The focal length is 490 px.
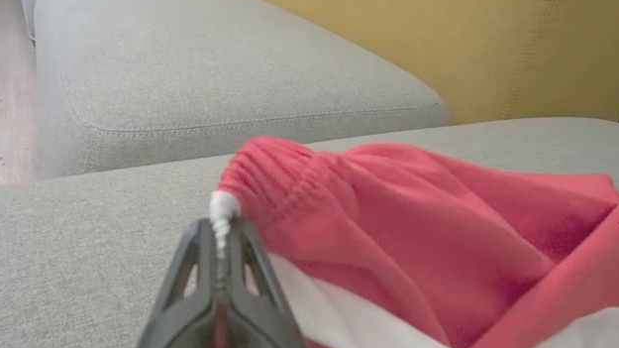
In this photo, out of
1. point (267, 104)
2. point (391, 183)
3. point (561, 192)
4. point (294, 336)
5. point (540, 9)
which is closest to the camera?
point (294, 336)

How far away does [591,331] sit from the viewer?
0.19m

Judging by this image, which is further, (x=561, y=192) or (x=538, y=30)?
(x=538, y=30)

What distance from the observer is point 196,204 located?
32.6 centimetres

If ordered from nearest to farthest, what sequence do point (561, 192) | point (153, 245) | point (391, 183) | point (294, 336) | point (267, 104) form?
1. point (294, 336)
2. point (391, 183)
3. point (561, 192)
4. point (153, 245)
5. point (267, 104)

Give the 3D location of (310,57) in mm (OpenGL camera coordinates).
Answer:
(-1, 176, -749)

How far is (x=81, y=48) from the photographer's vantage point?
0.71 metres

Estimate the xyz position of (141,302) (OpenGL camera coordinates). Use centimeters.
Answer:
(-8.5, -6.6, -23.3)

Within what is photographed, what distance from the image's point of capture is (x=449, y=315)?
0.506 ft

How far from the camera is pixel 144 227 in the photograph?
293 mm

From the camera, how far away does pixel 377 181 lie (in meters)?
0.13

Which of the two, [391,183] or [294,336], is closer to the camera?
[294,336]

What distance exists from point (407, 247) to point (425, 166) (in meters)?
0.03

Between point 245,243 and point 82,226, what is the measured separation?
0.23 meters

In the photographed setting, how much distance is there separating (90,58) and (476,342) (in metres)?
0.66

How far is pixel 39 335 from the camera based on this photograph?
0.20 metres

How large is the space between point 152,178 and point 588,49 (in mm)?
687

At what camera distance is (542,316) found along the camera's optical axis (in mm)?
169

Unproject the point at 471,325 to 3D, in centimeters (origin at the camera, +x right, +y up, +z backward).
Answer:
(5.0, -4.7, -15.9)

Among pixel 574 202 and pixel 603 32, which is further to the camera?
pixel 603 32

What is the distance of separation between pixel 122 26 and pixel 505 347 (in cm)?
79.2

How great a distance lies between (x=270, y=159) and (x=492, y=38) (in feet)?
2.45

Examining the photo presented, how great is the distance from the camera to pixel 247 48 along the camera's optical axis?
73.4cm
